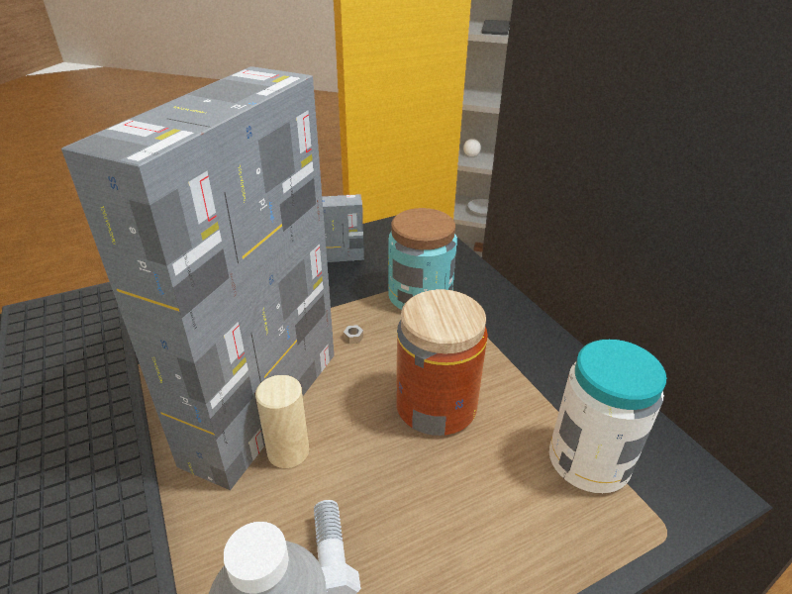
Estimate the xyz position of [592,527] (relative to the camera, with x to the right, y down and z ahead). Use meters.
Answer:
(0.158, 0.186, 0.458)

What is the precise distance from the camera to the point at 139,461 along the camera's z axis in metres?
0.484

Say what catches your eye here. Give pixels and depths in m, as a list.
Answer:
- box (344,228): 0.731 m
- jar (606,415): 0.423 m

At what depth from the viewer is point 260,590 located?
0.275m

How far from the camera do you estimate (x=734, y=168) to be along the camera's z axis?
0.562m

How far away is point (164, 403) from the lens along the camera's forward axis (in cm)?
44.2

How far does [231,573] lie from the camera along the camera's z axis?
270mm

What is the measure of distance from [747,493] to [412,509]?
28.7 centimetres

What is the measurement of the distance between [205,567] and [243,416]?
0.376 ft

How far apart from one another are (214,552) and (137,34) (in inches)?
170.74

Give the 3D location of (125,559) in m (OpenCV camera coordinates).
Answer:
(-0.198, 0.192, 0.416)

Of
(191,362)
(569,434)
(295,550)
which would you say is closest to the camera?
(295,550)

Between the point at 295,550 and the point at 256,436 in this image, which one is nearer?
the point at 295,550

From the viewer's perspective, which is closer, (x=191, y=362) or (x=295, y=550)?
(x=295, y=550)

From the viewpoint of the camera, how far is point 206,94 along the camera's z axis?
0.398 m

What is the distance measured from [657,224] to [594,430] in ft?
1.079

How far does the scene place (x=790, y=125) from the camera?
505mm

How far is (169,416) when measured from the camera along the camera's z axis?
450 mm
